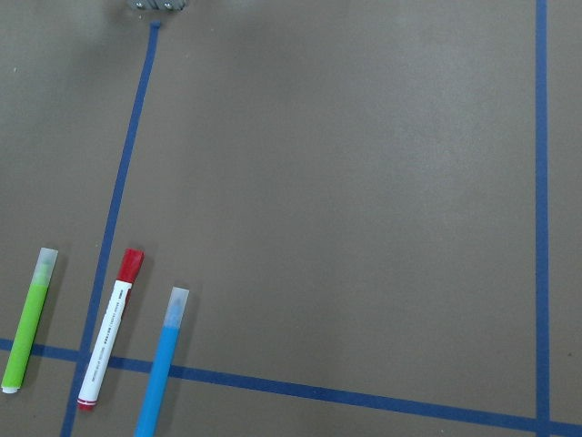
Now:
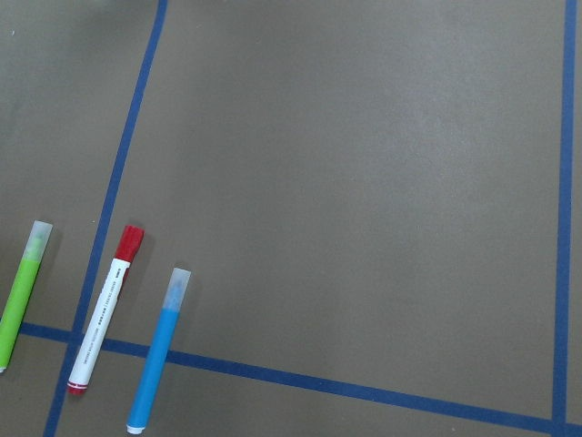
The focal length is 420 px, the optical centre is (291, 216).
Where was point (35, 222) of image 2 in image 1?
[42, 249]
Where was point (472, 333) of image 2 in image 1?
[457, 338]
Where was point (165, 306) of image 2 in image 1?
[165, 323]
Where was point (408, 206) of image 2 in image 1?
[393, 218]
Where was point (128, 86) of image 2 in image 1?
[124, 116]
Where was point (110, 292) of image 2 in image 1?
[114, 313]
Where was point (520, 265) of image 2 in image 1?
[501, 271]
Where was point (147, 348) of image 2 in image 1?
[151, 364]
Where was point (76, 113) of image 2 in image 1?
[76, 143]
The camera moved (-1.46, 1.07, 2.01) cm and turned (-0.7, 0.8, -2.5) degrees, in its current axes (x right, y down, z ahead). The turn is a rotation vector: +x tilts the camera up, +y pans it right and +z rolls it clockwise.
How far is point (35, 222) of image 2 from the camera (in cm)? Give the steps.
Match in image 1: (42, 249)
Lens distortion: small
Without the rotation = (42, 249) rotated by (0.7, -0.8, 2.5) degrees = (33, 233)
Parallax in y = 233 − 222 = 11 px
Pixels from centre = 233 − 216 = 17 px
Depth = (focal length × move down − pixels from centre × move ahead) / parallax = (420 × 1.07 − 17 × 2.01) / 11 = (449.4 − 34.17) / 11 = 415.23 / 11 = 37.7 cm
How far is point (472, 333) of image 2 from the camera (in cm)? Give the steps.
Match in image 1: (457, 338)
Lens distortion: small
Without the rotation = (457, 338) rotated by (0.7, -0.8, 2.5) degrees = (444, 339)
Parallax in x = 444 − 472 = -28 px
Pixels from centre = 444 − 291 = 153 px
Depth = (focal length × move right − pixels from centre × move ahead) / parallax = (420 × (-1.46) − 153 × 2.01) / (-28) = (-613.2 − 307.53) / (-28) = -920.73 / (-28) = 32.9 cm
